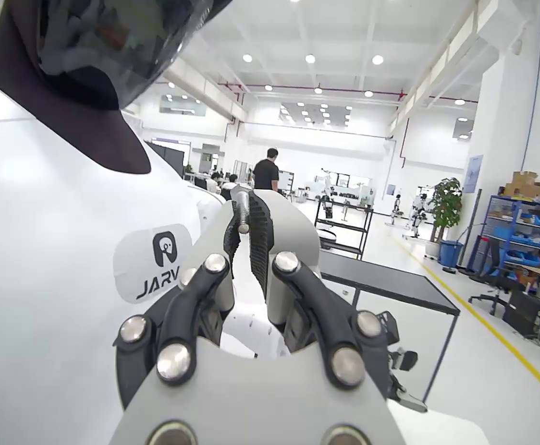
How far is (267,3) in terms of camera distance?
368.6cm

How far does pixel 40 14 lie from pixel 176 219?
0.207 m

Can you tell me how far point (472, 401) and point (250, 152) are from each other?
6760mm

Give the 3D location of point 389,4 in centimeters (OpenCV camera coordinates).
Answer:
(200.2, -364.5, 345.1)

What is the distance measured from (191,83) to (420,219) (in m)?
6.936

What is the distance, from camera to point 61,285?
14.2cm

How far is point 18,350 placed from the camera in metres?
0.123

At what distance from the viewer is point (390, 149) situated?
6602 millimetres

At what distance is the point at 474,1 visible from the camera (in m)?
3.115

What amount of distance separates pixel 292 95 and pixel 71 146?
7.534 metres

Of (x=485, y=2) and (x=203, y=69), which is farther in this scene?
(x=203, y=69)

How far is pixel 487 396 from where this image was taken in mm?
1626

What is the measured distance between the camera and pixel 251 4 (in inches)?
146.58

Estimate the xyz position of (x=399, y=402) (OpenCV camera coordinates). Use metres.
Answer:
(0.245, 0.343, 0.443)

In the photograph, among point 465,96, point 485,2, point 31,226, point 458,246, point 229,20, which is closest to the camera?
point 31,226

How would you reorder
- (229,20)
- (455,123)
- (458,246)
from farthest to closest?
(455,123), (458,246), (229,20)

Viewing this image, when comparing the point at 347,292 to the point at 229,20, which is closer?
the point at 347,292

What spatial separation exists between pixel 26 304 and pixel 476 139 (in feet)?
20.182

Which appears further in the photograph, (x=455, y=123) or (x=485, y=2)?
(x=455, y=123)

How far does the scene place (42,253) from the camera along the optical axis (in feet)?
0.447

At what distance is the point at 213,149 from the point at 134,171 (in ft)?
22.148

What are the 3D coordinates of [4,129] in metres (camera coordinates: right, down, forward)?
(-0.185, -0.064, 0.140)

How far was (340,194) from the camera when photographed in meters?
6.793
